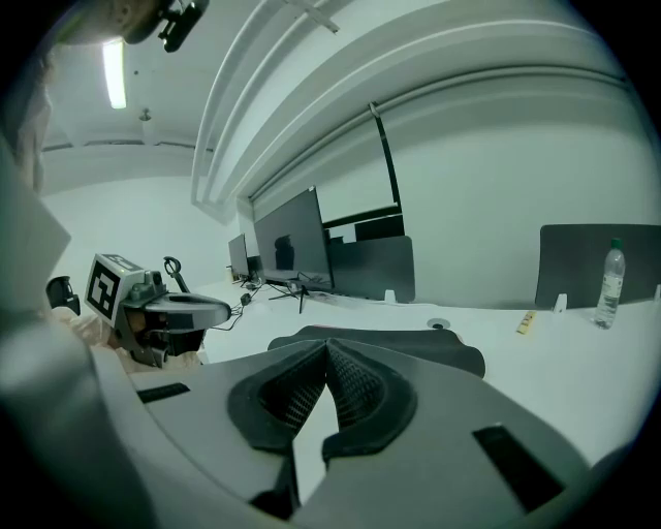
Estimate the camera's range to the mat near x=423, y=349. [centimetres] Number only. 29
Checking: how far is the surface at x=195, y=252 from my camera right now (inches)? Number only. 78
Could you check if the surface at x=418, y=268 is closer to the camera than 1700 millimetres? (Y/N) Y
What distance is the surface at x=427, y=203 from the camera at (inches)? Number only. 26
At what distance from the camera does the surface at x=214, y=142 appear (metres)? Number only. 2.14
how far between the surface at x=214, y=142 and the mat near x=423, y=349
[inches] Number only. 155
